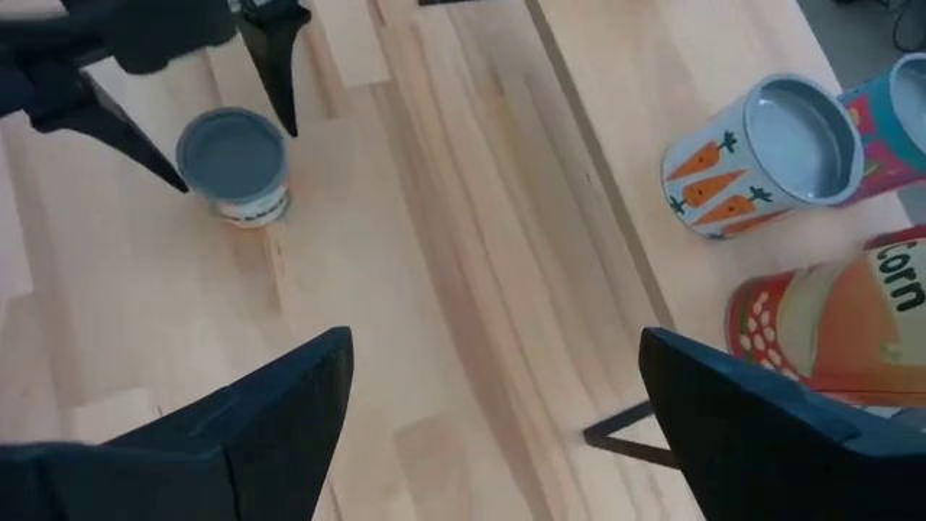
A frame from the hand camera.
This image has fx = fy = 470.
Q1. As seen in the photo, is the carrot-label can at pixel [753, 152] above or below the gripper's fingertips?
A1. above

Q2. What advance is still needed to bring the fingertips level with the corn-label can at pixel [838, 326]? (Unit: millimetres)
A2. 72

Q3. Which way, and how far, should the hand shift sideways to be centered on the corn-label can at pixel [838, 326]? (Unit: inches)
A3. right by 6

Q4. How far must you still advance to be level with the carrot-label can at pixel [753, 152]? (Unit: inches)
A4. 4

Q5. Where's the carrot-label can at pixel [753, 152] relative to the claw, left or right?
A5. right

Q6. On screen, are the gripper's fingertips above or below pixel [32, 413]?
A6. above

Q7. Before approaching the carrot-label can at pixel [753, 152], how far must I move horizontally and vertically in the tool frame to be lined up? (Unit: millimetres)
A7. right by 115, up by 30

